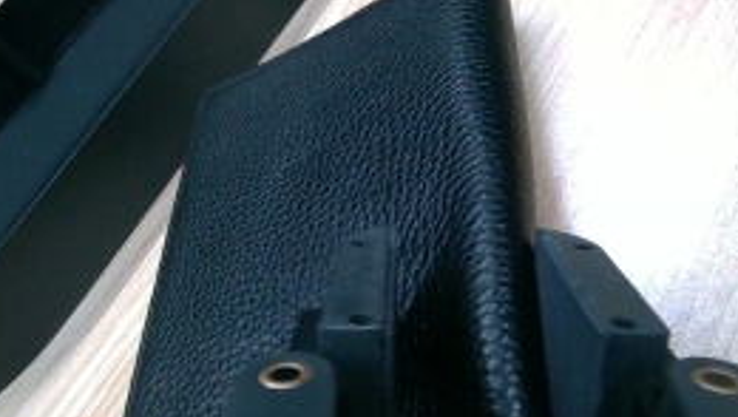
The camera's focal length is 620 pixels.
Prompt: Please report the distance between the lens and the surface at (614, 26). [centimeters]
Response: Looks like 14.7 centimeters.

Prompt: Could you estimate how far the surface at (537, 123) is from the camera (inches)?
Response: About 5.6 inches.

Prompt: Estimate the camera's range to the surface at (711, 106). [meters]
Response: Maybe 0.122 meters.

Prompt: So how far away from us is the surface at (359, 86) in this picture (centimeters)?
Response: The depth is 15.1 centimeters.

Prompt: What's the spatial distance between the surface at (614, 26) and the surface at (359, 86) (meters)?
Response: approx 0.063 meters

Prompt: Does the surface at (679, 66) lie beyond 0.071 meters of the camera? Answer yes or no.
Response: Yes

